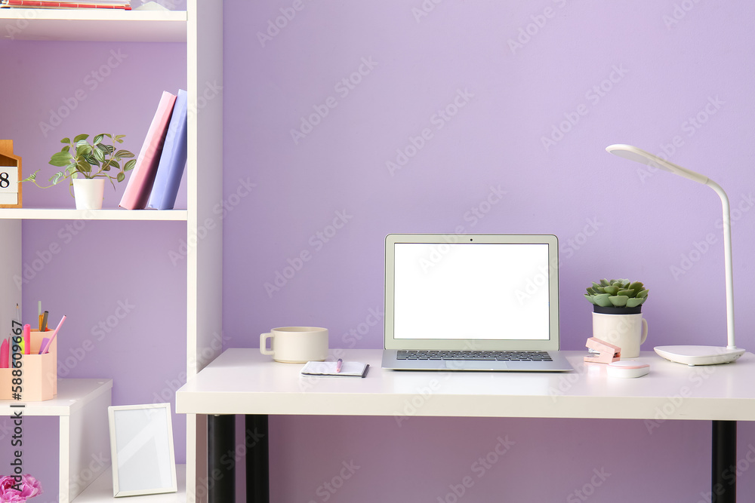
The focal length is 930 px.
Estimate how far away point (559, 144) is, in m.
1.919
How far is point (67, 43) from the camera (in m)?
1.898
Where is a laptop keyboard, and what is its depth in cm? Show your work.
Position in the image: (474, 355)
Edges: (397, 354), (550, 355)
Size in the image = √((550 − 397)² + (355 − 354)²) = 153 px
Physical size ≈ 28.6 cm
Distance = focal length × physical size ÷ size in the image = 930 × 28.6 ÷ 153 = 173.8 cm
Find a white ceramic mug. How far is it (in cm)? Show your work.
Position in the image: (296, 344)
Edges: (260, 344), (327, 344)
Size in the image = 327 − 260 = 67 px
Physical size ≈ 12.6 cm
Distance = focal length × physical size ÷ size in the image = 930 × 12.6 ÷ 67 = 174.9 cm
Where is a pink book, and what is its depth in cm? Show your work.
Position in the image: (149, 157)
Edges: (130, 208), (170, 93)
Size in the image = √((170 − 130)² + (208 − 93)²) = 122 px
Physical size ≈ 22.2 cm
Distance = focal length × physical size ÷ size in the image = 930 × 22.2 ÷ 122 = 169.2 cm
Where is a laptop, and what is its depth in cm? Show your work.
Position in the image: (471, 303)
Edges: (385, 297), (557, 308)
Size in the image = √((557 − 385)² + (308 − 297)²) = 172 px
Physical size ≈ 33.3 cm
Distance = focal length × physical size ÷ size in the image = 930 × 33.3 ÷ 172 = 180.1 cm
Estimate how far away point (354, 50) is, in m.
1.927
